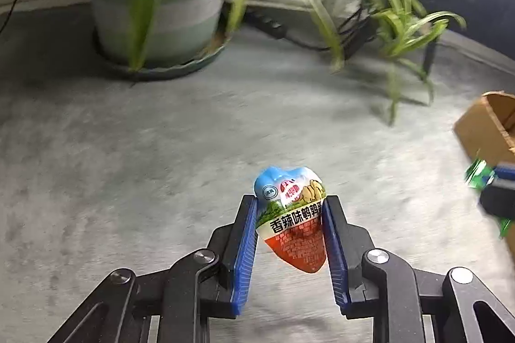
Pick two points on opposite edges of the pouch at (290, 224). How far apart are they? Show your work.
True span: about 4.3 cm
Edges: (290, 168), (290, 265)
Span in the image = 265 - 168 = 97 px
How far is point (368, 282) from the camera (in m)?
0.072
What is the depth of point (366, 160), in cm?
23.7
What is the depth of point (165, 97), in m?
0.221
